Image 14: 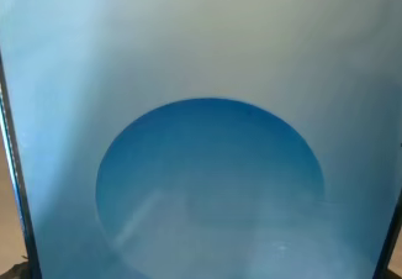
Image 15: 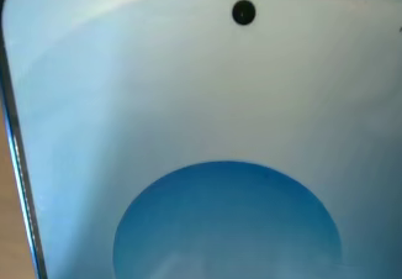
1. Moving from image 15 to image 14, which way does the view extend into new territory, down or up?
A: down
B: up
A
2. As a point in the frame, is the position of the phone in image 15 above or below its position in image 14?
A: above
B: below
B
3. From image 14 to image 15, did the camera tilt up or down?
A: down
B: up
B
